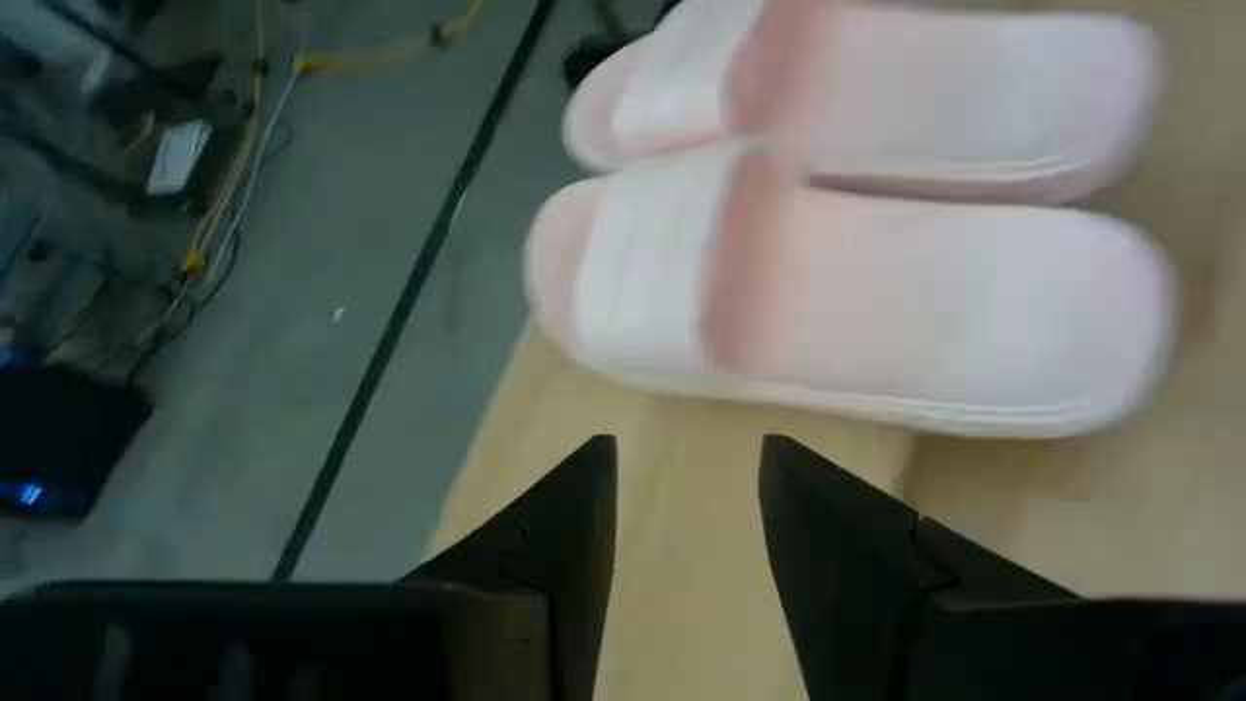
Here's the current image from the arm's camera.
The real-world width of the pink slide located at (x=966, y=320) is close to 84mm.
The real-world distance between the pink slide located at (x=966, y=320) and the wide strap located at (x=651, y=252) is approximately 113mm.
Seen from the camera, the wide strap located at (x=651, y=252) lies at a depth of 243mm.
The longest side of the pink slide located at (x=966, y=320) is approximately 244mm.
